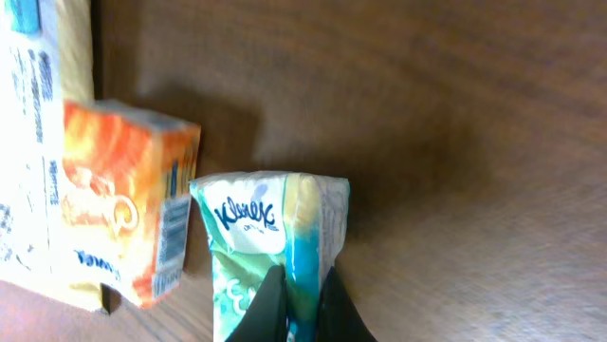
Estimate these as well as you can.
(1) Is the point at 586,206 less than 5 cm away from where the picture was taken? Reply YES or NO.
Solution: NO.
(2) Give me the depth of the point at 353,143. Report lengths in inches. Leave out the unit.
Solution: 4
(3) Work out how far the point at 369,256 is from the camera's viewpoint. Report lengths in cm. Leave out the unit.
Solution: 11
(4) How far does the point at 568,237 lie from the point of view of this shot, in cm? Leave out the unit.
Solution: 8
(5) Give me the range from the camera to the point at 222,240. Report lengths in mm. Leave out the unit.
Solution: 102
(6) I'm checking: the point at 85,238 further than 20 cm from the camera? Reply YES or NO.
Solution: NO.
